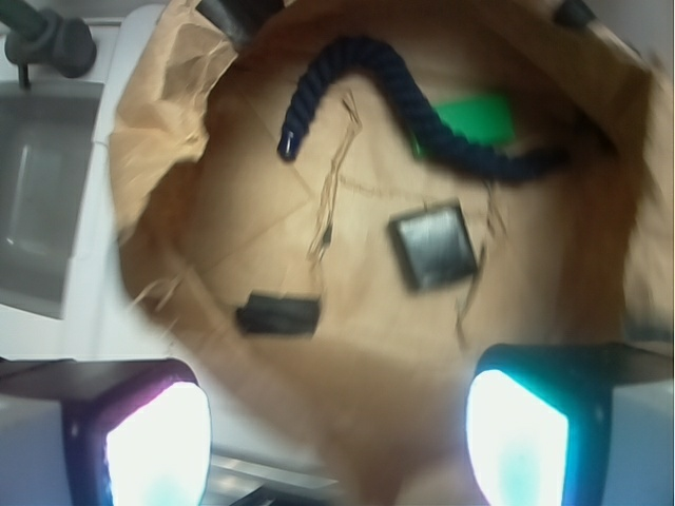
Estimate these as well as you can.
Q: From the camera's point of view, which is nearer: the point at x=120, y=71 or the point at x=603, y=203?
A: The point at x=603, y=203.
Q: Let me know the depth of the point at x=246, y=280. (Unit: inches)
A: Around 9.0 in.
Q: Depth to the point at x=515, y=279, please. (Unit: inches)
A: Around 8.8 in.
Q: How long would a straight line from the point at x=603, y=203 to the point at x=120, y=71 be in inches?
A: Around 13.3 in.
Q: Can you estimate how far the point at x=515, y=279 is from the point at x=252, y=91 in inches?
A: Around 8.4 in.
